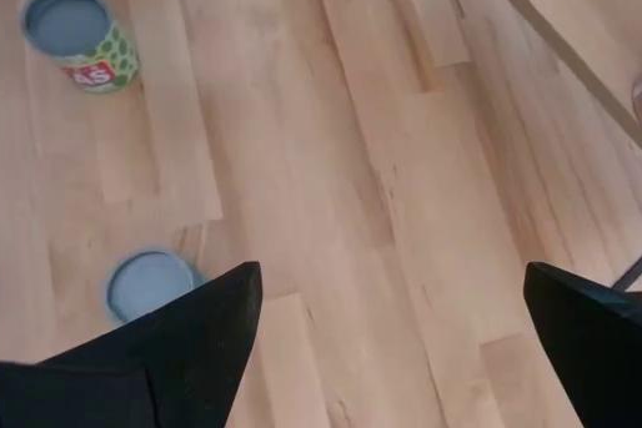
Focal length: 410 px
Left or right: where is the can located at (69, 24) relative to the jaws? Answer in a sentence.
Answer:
In this image, the can located at (69, 24) sits on the gripper's left.
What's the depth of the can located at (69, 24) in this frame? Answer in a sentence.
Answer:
The distance from the camera to the can located at (69, 24) comes out to 319 mm.
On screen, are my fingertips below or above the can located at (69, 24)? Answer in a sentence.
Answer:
The fingertips appear below the can located at (69, 24) in the image.
